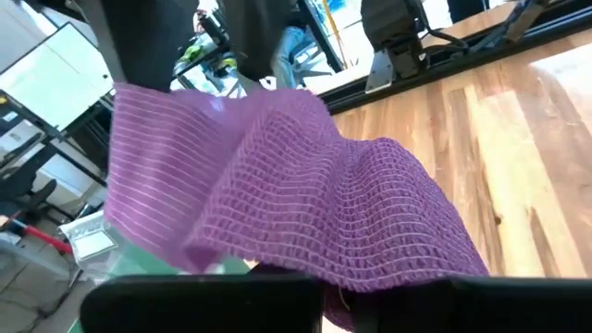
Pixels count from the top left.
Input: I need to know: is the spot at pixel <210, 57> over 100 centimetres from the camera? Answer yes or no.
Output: yes
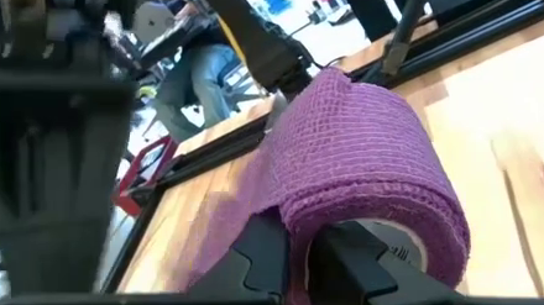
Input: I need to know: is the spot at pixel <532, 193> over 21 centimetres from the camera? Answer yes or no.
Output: yes
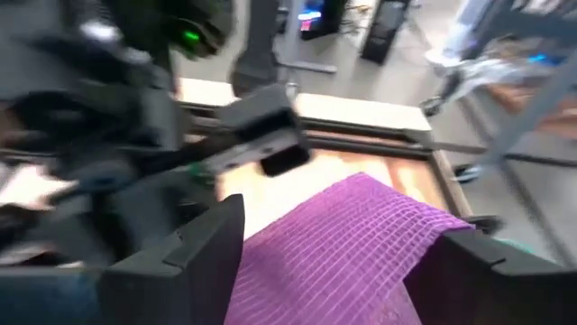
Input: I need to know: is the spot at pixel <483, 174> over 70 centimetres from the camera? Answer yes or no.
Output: yes
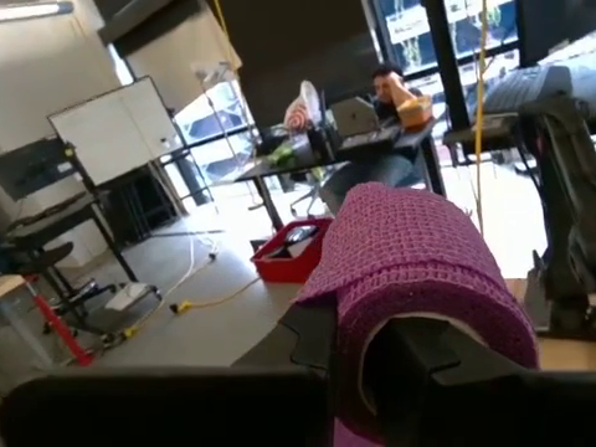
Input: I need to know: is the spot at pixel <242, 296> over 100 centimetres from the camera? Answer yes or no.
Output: yes
